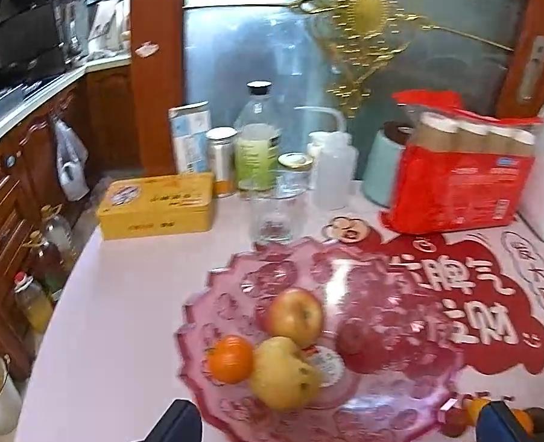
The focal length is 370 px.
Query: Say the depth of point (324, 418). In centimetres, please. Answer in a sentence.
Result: The camera is separated from point (324, 418) by 31.8 centimetres.
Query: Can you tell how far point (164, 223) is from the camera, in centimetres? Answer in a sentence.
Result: The distance between the lens and point (164, 223) is 55.0 centimetres.
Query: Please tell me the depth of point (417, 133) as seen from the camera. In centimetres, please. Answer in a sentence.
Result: The z-distance from the camera to point (417, 133) is 49.3 centimetres.
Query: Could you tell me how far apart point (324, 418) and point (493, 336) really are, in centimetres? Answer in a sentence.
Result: Going straight from point (324, 418) to point (493, 336) covers 25.9 centimetres.
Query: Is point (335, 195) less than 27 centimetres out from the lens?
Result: No.
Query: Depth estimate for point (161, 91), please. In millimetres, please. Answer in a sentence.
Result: In camera coordinates, point (161, 91) has a depth of 607 millimetres.
